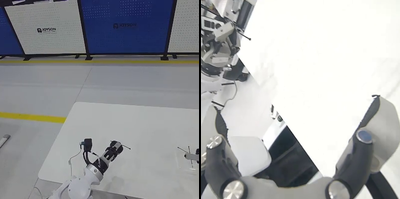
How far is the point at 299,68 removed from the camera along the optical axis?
14.39 inches

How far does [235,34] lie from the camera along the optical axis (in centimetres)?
29.6

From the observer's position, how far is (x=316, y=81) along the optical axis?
1.061ft

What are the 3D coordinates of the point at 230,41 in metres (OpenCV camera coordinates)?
(-0.166, -0.138, 0.311)

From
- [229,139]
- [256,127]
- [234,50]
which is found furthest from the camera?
[256,127]

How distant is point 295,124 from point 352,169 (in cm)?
28.0

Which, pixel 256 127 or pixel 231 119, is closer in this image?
pixel 256 127

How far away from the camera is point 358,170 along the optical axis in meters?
0.065

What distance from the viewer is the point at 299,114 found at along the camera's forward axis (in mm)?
339

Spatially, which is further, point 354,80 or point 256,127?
point 256,127

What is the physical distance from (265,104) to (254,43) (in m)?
1.129

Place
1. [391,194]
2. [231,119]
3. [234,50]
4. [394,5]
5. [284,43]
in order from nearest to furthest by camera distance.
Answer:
[391,194]
[394,5]
[234,50]
[284,43]
[231,119]

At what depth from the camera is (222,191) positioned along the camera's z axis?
5.9 cm

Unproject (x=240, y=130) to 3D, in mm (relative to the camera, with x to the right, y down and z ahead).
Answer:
(-903, 462, 2003)

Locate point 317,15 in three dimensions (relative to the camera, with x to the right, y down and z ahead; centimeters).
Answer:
(4.5, -21.5, 35.2)

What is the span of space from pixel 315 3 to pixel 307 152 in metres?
0.377

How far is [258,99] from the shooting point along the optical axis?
175.6 cm

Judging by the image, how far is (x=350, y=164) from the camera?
0.068 meters

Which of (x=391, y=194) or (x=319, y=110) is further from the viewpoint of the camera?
(x=319, y=110)

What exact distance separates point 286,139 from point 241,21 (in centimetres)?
220.7

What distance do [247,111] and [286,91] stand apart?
1695 millimetres

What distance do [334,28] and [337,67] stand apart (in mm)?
95

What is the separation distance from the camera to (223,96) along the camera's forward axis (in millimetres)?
2652
